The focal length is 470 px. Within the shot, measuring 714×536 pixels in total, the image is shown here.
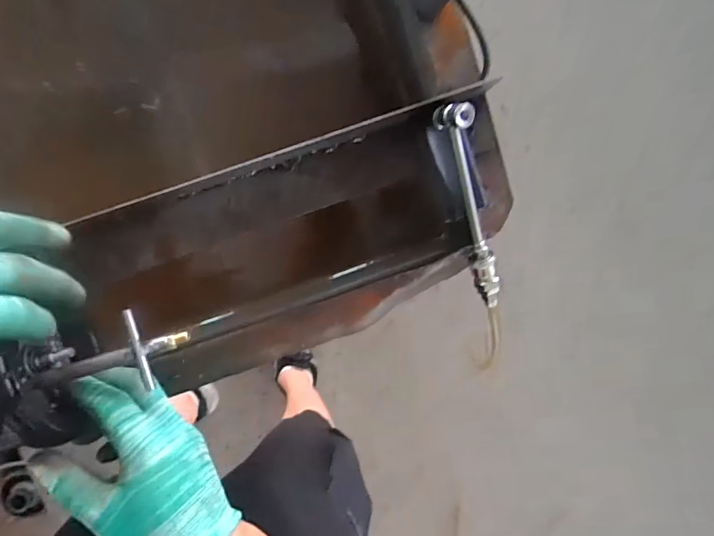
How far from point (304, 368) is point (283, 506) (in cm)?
62.4

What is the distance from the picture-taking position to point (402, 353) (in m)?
1.187

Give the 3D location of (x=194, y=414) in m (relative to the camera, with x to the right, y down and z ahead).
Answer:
(-0.367, 0.331, 1.068)

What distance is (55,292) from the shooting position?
293mm

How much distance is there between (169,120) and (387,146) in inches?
12.89

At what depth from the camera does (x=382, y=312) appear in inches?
16.10

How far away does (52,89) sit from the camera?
53.0 cm

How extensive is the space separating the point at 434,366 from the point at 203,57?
2.753 feet

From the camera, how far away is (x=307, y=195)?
392mm

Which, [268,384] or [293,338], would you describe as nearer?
[293,338]

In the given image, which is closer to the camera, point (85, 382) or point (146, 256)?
point (85, 382)

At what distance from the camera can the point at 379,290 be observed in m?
0.404

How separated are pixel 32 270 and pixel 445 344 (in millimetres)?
941

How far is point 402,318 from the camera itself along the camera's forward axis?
3.853 feet

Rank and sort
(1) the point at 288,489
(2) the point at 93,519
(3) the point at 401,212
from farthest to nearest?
(3) the point at 401,212
(1) the point at 288,489
(2) the point at 93,519

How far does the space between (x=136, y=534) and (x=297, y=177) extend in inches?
10.89

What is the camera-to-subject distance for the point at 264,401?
125.9cm

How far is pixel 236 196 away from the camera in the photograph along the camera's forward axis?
0.381 m

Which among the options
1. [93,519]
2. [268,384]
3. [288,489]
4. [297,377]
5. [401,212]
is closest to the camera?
[93,519]

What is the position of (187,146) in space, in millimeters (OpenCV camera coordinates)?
(-209, -150, 584)

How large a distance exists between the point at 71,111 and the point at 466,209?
0.466 metres

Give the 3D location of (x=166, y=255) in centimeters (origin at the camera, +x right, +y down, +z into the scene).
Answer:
(-15.4, -1.0, 38.2)

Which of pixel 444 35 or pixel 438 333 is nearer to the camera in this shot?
pixel 444 35
